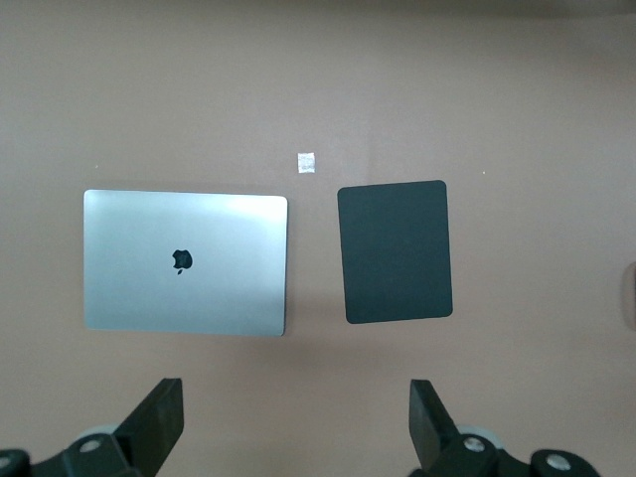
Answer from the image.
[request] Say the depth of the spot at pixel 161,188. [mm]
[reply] ~576 mm
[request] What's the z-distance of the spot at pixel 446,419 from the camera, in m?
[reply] ~0.117 m
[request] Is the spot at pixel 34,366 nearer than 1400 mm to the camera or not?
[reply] yes
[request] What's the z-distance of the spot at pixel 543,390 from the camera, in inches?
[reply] ~23.5 in
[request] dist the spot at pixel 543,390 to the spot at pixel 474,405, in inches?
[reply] ~4.3 in
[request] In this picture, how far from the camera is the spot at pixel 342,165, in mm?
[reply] ~573 mm
